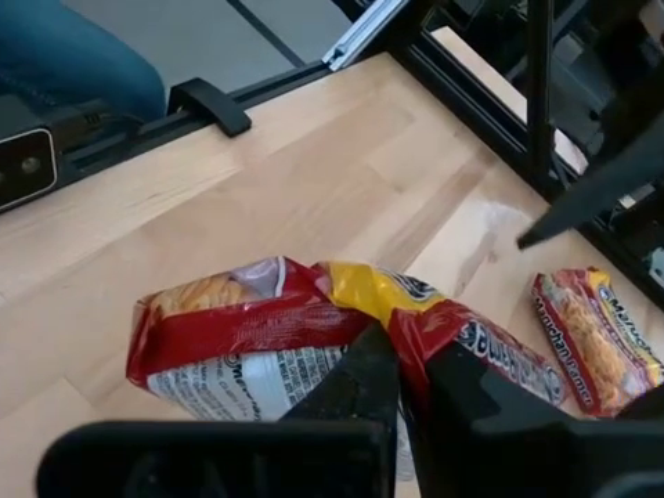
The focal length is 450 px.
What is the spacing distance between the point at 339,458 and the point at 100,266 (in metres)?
0.246

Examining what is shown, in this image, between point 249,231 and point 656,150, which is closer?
point 656,150

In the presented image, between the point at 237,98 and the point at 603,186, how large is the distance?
0.989 feet

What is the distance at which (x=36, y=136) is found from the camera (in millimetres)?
218

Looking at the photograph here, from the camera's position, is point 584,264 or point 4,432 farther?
point 584,264

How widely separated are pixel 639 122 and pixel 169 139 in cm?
27.4

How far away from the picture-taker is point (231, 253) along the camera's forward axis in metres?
0.286

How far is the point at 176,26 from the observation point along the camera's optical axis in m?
1.576

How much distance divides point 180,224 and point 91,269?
0.187 ft

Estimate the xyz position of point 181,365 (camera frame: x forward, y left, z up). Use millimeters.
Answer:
(112, 37, -29)

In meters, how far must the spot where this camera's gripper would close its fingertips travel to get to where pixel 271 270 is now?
0.035

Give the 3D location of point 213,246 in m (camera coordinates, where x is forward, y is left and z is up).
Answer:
(0.282, 0.073, 0.001)

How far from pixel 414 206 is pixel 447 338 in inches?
12.42

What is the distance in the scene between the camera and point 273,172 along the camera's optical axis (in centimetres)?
33.9

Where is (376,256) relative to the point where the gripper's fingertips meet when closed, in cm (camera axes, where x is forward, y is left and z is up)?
(23.1, -2.0, 1.3)

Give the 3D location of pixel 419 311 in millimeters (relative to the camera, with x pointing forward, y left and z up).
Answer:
(96, -19, -14)

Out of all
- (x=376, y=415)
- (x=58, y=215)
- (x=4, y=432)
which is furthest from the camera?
(x=58, y=215)

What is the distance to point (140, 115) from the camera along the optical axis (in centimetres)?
32.1

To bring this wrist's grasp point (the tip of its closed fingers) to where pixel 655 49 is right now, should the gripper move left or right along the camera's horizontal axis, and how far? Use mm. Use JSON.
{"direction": "right", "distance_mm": 101}

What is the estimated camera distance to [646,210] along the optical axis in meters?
0.460

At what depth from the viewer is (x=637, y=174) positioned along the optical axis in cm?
12.5

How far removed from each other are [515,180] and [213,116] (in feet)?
1.097

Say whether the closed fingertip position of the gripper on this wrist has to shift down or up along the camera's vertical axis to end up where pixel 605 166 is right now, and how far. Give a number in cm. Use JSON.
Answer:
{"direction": "up", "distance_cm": 4.3}

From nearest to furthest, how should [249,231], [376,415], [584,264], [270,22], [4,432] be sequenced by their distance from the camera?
[376,415] < [4,432] < [249,231] < [584,264] < [270,22]

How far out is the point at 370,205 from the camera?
366 millimetres

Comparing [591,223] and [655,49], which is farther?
[591,223]

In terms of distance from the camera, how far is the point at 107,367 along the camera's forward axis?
8.72 inches
